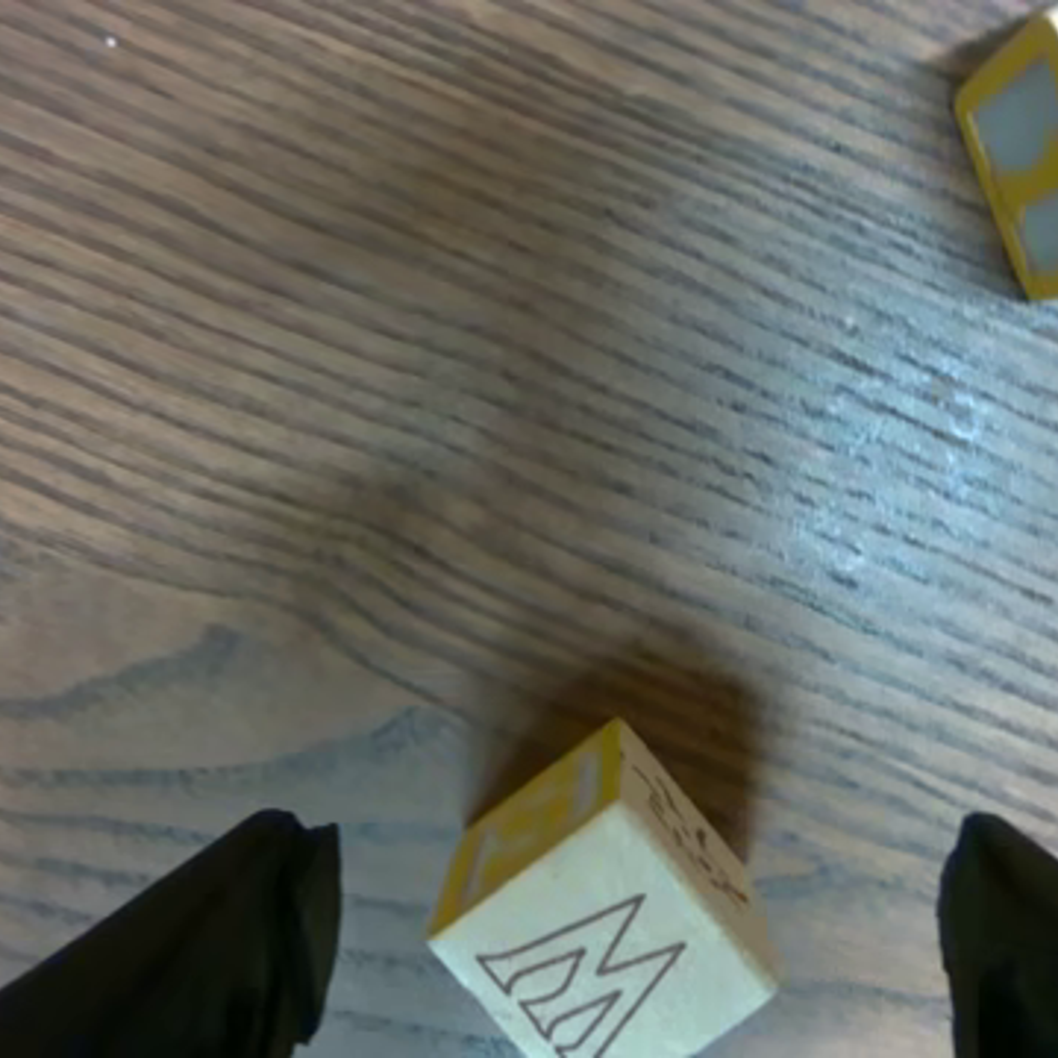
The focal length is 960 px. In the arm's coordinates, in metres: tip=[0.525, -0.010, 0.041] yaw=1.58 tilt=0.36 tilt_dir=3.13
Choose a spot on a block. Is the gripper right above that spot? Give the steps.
Block: at (598, 921)
Going straight down, the gripper lands at: (597, 820)
Gap right in the picture ~ 0.000 m
Gap up in the picture ~ -0.012 m
Picture right, in the arm's axes = (cos(yaw), sin(yaw)) = (cos(1.58), sin(1.58)) = (-0.009, 1.000)
Picture up, in the arm's axes = (-sin(yaw), cos(yaw)) = (-1.000, -0.009)
Move = gap right * picture right + gap up * picture up = 0.000 * (-0.009, 1.000) + (-0.012) * (-1.000, -0.009) = (0.012, 0.000) m
New position = tip + move = (0.525, -0.010) + (0.012, 0.000) = (0.537, -0.010) m
Length of the move = sqrt(0.012**2 + 0.000**2) = 0.012 m
Lined up (within 0.02 m)? 0.012 < 0.02, so yes
